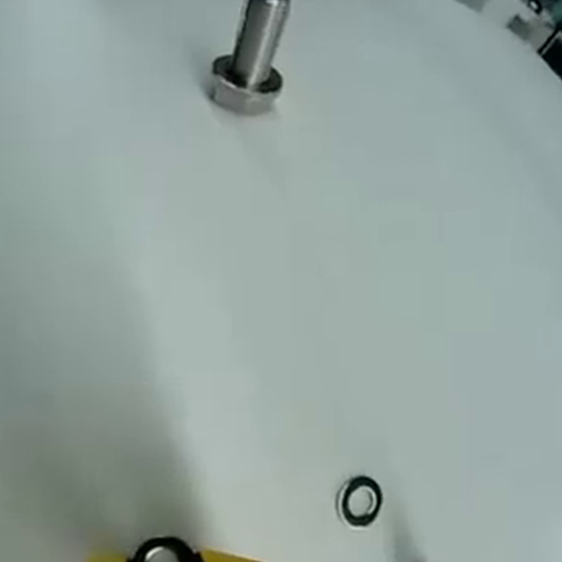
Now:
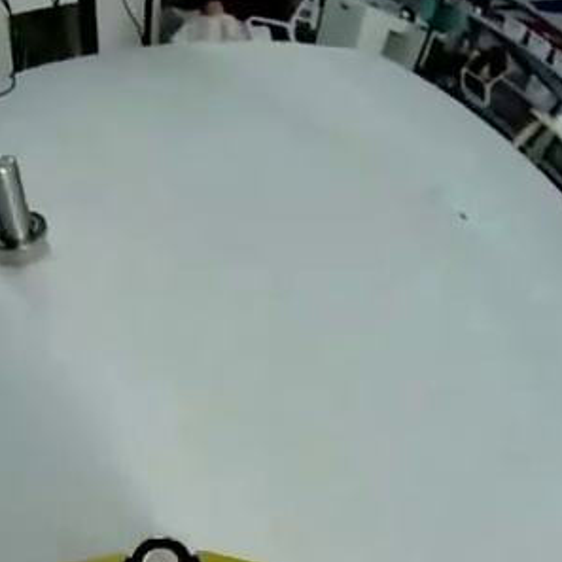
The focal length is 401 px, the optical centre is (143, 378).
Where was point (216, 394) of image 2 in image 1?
[446, 319]
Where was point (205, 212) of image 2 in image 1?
[419, 131]
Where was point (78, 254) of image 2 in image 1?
[306, 123]
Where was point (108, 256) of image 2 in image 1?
[339, 137]
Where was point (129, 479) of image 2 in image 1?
[373, 389]
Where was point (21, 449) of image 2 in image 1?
[257, 326]
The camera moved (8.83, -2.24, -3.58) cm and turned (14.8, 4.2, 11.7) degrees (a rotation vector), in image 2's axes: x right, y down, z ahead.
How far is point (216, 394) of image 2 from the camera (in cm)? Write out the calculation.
Same point in image 1: (446, 319)
Lens distortion: too large to triangulate
Estimated depth ≈ 19.6 cm
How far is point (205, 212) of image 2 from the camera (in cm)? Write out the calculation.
Same point in image 1: (419, 131)
Lens distortion: too large to triangulate
Estimated depth ≈ 25.8 cm
